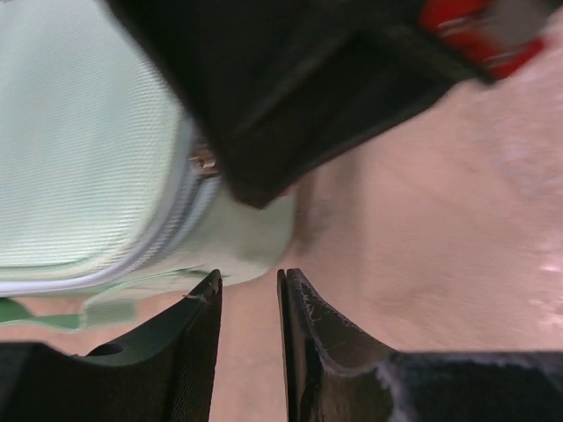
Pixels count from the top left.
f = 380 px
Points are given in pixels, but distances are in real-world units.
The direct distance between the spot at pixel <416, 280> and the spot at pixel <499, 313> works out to 4 cm.
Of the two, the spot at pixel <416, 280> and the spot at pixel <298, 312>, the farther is the spot at pixel <416, 280>.
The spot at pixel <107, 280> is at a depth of 13 cm.
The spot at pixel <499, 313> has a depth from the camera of 17 cm.
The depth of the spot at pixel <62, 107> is 15 cm.
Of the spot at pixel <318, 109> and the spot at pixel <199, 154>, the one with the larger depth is the spot at pixel <199, 154>.
